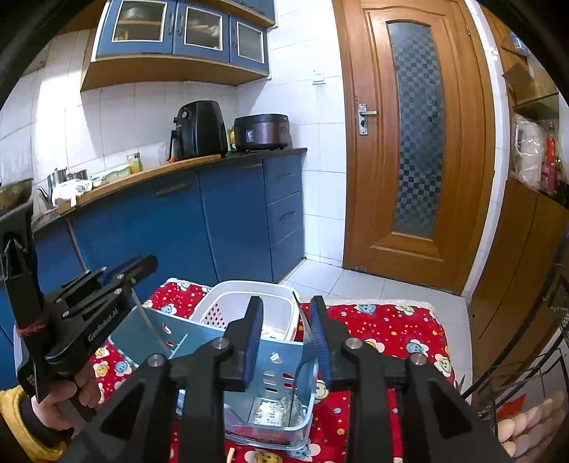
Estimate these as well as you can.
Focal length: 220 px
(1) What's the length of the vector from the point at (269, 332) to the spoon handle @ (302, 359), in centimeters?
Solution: 18 cm
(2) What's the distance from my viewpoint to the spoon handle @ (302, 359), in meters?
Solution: 0.15 m
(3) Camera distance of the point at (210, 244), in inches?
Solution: 32 in
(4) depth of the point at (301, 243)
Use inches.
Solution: 60 in
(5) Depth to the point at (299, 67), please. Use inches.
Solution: 39 in
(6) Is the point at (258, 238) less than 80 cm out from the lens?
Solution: nope
